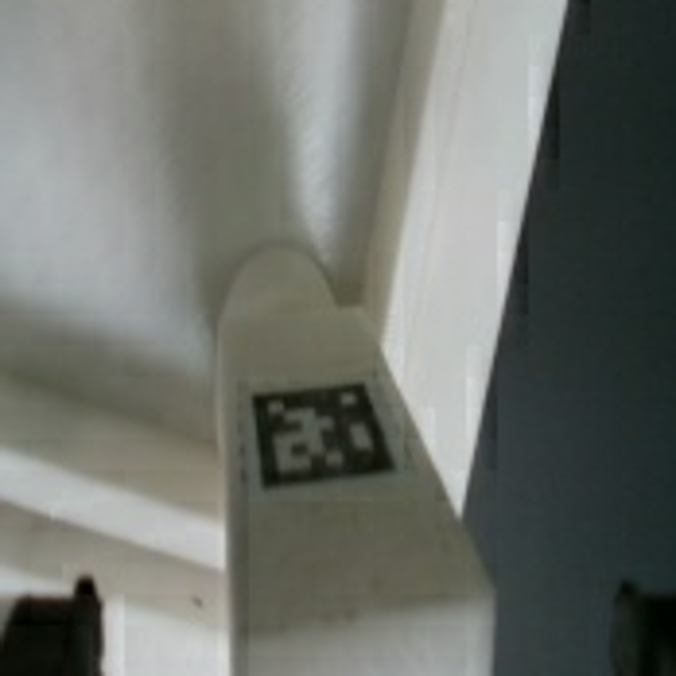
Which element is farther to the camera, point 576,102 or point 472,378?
point 576,102

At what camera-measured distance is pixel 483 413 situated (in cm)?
18.0

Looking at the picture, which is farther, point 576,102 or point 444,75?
point 576,102

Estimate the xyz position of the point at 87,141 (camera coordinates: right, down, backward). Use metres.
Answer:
(-0.060, -0.027, -0.145)

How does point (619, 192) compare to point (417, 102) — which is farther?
point (619, 192)

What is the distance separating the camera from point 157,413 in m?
0.157

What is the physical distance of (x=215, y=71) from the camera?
5.84 inches

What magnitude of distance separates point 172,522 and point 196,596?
0.013m

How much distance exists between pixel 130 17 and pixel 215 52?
20 millimetres

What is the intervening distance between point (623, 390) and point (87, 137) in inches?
6.13

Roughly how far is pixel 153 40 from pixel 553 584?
147mm

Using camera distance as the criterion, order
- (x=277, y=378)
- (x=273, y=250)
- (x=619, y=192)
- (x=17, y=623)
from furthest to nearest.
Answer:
(x=619, y=192)
(x=273, y=250)
(x=277, y=378)
(x=17, y=623)

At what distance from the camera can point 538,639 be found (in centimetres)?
19.7

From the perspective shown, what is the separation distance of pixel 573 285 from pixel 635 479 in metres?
0.044

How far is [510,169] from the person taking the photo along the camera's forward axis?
140 millimetres

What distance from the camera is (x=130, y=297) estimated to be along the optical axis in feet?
0.500

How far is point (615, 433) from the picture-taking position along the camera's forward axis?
189 millimetres

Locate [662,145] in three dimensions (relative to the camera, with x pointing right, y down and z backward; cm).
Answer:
(9.1, -3.1, -17.6)

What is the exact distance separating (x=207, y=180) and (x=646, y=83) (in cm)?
12.0

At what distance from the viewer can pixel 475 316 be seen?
5.68 inches

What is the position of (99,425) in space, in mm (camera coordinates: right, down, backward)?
(-59, 12, -149)

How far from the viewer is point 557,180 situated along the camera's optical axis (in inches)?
6.77

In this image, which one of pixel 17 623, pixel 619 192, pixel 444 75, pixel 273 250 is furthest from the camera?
pixel 619 192
